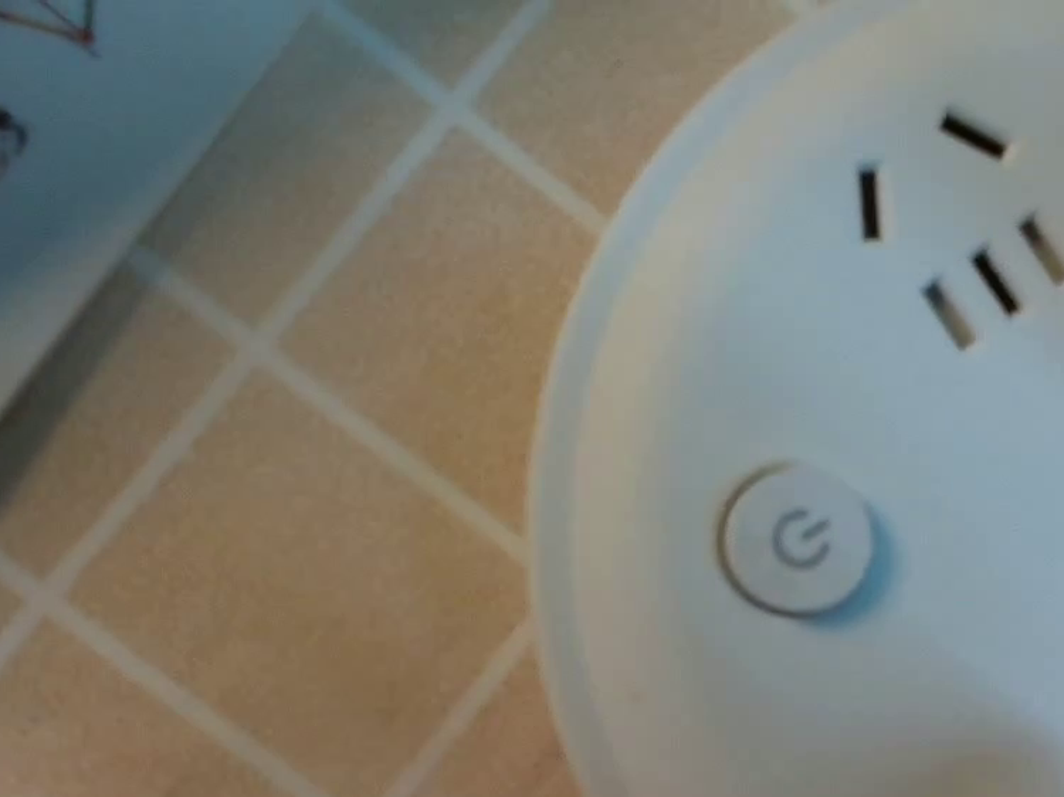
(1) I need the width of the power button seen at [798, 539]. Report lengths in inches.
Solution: 0.6 in
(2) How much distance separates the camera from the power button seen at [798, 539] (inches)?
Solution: 5.0 in
